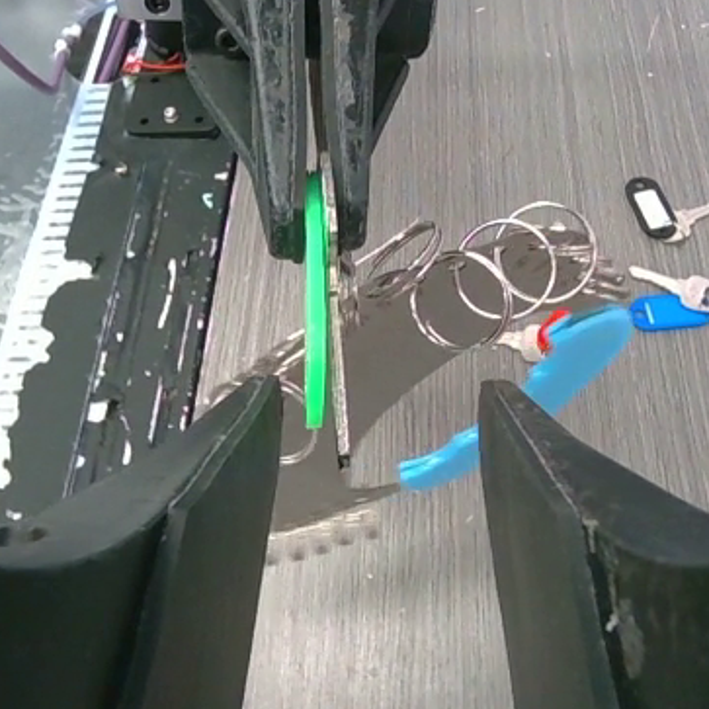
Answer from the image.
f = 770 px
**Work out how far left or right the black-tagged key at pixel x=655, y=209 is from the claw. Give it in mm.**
right: 167 millimetres

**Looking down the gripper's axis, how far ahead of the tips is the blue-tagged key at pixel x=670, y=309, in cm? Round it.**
about 20 centimetres

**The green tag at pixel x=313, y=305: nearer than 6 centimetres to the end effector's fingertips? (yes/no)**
yes

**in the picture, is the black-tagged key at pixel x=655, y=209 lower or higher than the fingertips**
higher

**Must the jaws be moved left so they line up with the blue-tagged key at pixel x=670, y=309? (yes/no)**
no

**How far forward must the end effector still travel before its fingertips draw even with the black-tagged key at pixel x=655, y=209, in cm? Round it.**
about 27 centimetres

